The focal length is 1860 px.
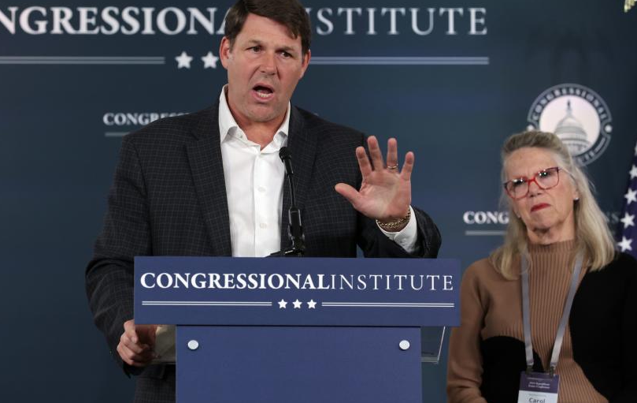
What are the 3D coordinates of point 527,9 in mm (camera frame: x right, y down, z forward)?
(992, -910, 8853)

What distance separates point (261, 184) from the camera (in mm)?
5045

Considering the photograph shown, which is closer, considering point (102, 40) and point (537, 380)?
point (537, 380)

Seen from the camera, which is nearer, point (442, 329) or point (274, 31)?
point (442, 329)

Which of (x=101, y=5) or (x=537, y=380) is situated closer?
(x=537, y=380)

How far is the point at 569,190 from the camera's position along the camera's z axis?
21.7 feet

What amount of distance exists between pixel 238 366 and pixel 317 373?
0.16 metres

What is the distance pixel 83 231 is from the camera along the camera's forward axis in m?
8.54

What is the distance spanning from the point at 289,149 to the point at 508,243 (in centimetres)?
185

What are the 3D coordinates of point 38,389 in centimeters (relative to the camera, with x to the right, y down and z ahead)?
(-127, 85, 842)

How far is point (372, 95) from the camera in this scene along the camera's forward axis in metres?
8.77

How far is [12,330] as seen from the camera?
847cm

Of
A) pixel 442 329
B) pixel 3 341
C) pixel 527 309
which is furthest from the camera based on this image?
pixel 3 341

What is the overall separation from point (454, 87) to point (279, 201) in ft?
12.7

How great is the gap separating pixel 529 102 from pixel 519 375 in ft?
9.37

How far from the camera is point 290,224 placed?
13.8 ft

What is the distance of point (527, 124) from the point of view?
8776 millimetres

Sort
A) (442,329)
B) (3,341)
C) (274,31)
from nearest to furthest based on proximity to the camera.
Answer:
(442,329) < (274,31) < (3,341)

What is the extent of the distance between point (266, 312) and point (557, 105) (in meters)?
5.39

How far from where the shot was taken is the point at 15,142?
8.59m

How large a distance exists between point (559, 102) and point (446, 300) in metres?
5.29

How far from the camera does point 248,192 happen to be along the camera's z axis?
16.6ft

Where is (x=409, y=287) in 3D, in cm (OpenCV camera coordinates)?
(18, 17, 360)
